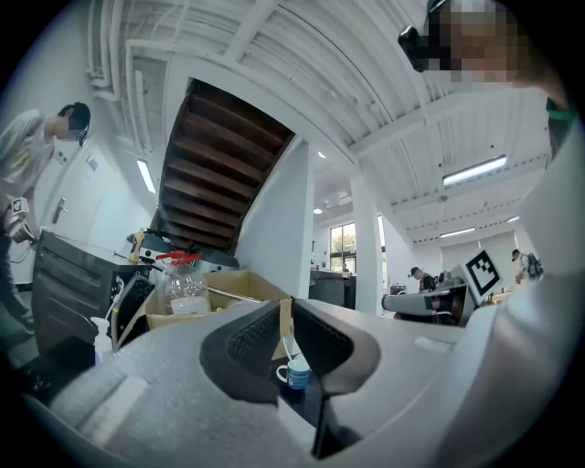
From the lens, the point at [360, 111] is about 3.8 feet away.
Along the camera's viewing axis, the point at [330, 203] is 23.8 feet out.
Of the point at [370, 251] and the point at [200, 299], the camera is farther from the point at [370, 251].
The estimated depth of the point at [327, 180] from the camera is 18.3 feet.
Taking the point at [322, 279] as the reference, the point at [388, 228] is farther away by 15.5 feet.
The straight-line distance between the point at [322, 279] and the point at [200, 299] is 3.1 feet.
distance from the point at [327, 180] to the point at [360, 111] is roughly 15.0 feet
